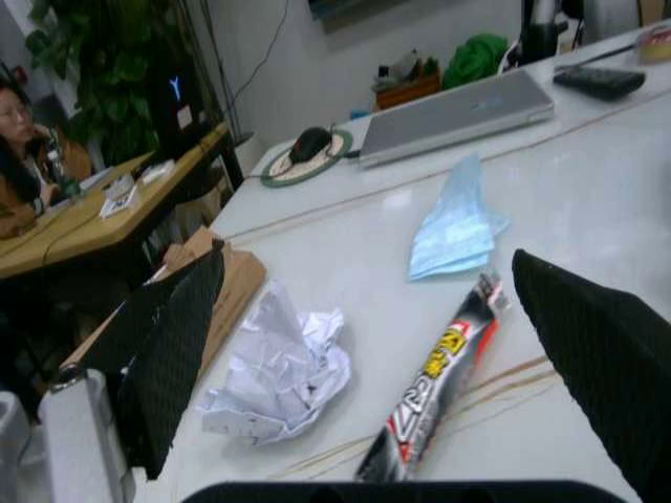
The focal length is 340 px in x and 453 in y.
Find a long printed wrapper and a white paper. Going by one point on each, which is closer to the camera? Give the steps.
Long printed wrapper: at (392, 458), depth ≈ 22.9 cm
White paper: at (289, 367), depth ≈ 28.2 cm
Depths: 22.9 < 28.2
Closer to the camera: long printed wrapper
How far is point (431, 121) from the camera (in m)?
0.63
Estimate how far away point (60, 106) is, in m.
2.24
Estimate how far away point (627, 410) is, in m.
0.07
